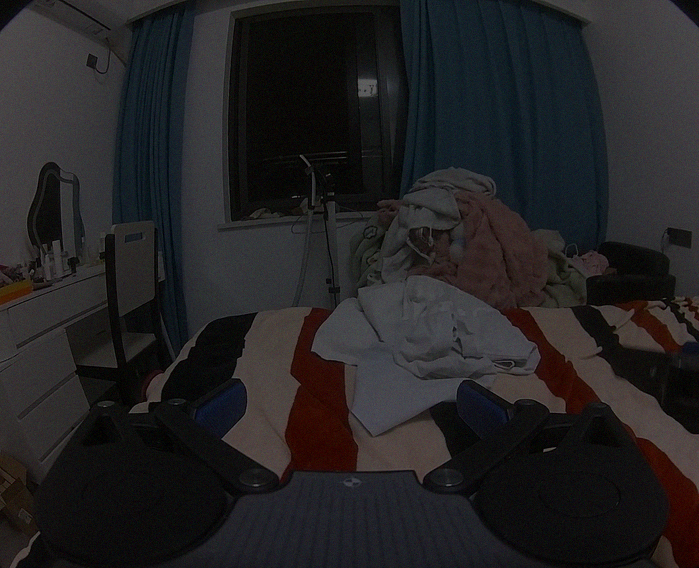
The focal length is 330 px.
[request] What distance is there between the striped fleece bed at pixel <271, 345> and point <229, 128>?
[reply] 1.59 meters
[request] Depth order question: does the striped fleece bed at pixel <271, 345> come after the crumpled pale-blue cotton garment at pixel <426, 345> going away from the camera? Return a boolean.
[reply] true
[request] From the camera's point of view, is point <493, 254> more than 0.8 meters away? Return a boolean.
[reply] true
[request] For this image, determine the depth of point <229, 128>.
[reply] 1.58 meters
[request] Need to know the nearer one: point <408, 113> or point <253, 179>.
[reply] point <408, 113>
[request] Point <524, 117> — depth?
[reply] 1.44 meters
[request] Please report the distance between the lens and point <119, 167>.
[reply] 1.41 meters
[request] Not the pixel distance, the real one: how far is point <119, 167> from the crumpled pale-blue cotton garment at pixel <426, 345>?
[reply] 1.93 meters
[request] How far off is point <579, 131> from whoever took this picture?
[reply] 1.46 meters
